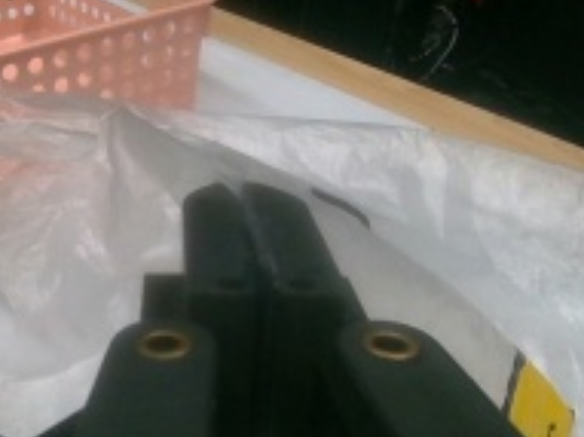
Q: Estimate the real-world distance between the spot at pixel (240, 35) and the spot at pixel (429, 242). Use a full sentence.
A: A straight line from the spot at pixel (240, 35) to the spot at pixel (429, 242) would be 33.4 cm long.
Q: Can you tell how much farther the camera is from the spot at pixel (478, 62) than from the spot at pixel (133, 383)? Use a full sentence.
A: Relative to the spot at pixel (133, 383), the spot at pixel (478, 62) is further back by 183.2 cm.
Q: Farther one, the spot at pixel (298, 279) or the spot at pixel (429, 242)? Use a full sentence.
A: When the spot at pixel (298, 279) and the spot at pixel (429, 242) are compared by camera distance, the farther is the spot at pixel (429, 242).
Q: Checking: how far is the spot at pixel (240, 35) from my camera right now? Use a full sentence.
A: The distance between the lens and the spot at pixel (240, 35) is 60.4 cm.
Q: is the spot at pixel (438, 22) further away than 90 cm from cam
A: Yes.
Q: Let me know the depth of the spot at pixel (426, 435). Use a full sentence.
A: The scene depth at the spot at pixel (426, 435) is 6.1 cm.
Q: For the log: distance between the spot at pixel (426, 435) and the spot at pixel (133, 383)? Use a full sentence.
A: The 3D distance between the spot at pixel (426, 435) and the spot at pixel (133, 383) comes to 2.8 cm.
